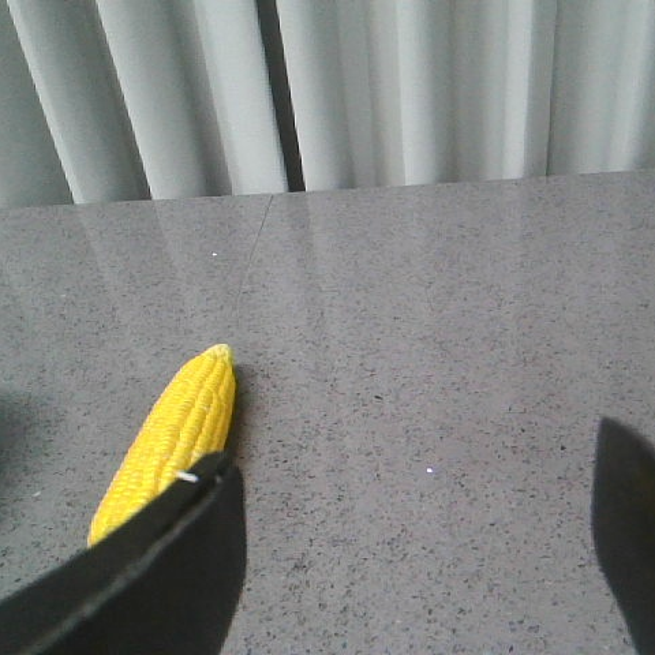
the corn located at (187, 422) horizontal side vs hand: left
the corn located at (187, 422) distance along gripper axis (cm): 23
